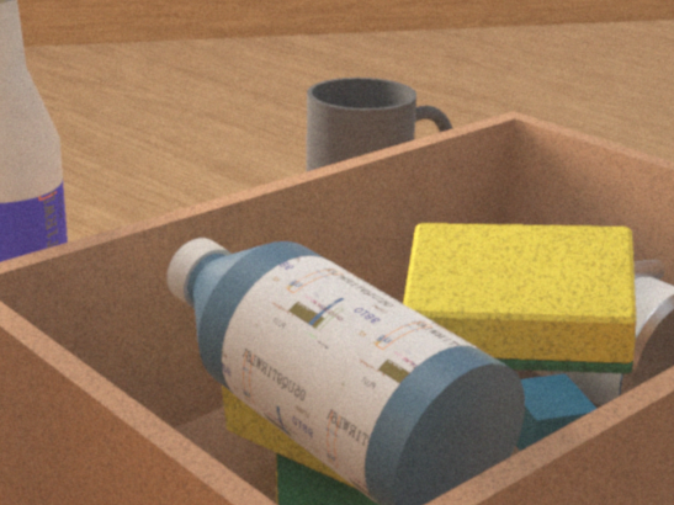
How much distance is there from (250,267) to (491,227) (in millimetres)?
134

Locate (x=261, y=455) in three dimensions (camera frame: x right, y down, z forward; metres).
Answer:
(-0.038, 0.103, 0.615)

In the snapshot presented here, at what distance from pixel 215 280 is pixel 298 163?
7.679ft

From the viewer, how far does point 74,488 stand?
1.563 feet

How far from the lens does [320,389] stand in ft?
1.451

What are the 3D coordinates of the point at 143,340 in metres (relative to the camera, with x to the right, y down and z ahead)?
(-0.096, 0.044, 0.602)

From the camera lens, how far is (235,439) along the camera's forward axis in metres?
0.628

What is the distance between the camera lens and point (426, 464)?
1.403 feet

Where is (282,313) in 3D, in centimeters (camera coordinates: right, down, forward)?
(-2.1, 2.3, 46.5)

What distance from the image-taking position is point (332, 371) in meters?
0.441

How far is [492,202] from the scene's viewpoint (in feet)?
2.486

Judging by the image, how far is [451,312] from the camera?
1.721 ft

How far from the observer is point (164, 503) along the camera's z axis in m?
0.421

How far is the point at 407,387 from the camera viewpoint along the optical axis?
0.422 meters

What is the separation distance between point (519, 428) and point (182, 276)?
16.3 cm

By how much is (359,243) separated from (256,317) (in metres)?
0.222
